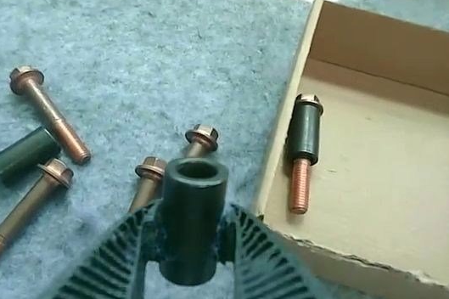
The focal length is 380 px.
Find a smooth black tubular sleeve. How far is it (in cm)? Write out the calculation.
Pixel: (191, 205)
Edges: (180, 283), (196, 158)
Size in the image = sqrt((196 - 180)^2 + (283 - 158)^2) = 126 px
Actual size: about 3.7 cm
Distance from the camera = focal length * actual size / size in the image = 380 * 3.7 / 126 = 11.2 cm
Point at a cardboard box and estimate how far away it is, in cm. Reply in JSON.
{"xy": [385, 230], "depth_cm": 21.2}
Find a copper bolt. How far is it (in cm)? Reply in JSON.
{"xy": [25, 78], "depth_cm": 23.6}
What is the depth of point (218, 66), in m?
0.269
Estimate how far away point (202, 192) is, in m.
0.102
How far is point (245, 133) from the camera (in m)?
0.241
